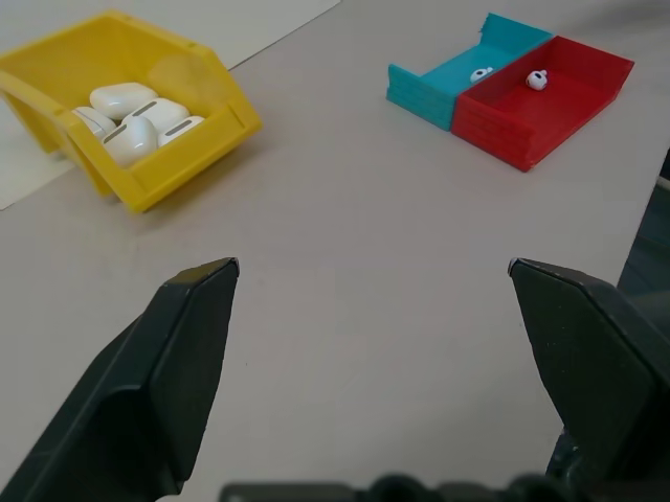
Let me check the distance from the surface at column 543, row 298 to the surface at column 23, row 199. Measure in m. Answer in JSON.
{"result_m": 0.367}

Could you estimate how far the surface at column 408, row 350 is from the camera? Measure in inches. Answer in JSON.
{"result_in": 8.8}

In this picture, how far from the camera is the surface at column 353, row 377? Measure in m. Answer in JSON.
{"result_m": 0.215}

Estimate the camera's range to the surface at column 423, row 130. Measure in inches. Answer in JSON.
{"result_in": 13.3}

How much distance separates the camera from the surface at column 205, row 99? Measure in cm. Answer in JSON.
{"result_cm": 31.2}

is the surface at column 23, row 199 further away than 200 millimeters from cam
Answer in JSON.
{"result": true}

